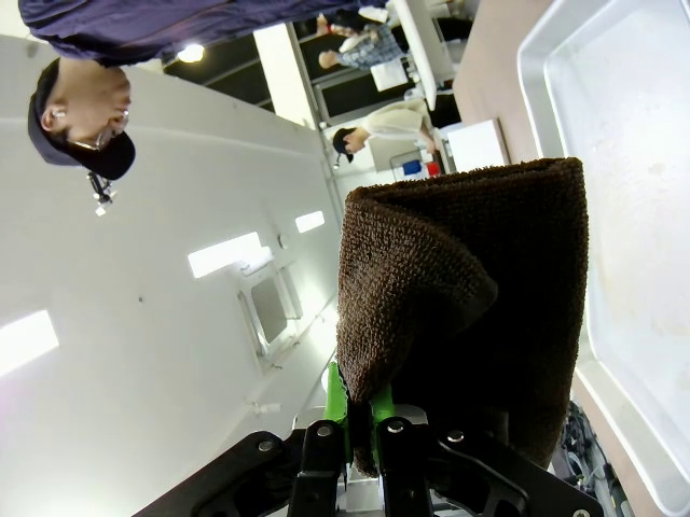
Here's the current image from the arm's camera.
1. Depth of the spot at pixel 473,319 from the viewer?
I'd say 11.4 centimeters.
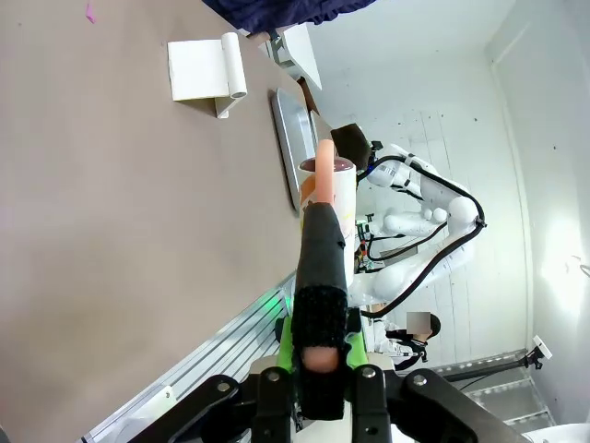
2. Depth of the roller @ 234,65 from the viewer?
I'd say 45.8 centimeters.
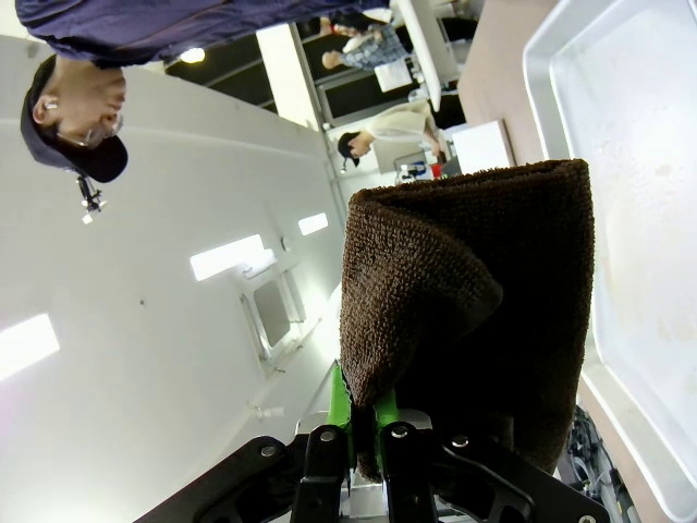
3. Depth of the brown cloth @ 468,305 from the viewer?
I'd say 10.8 centimeters.
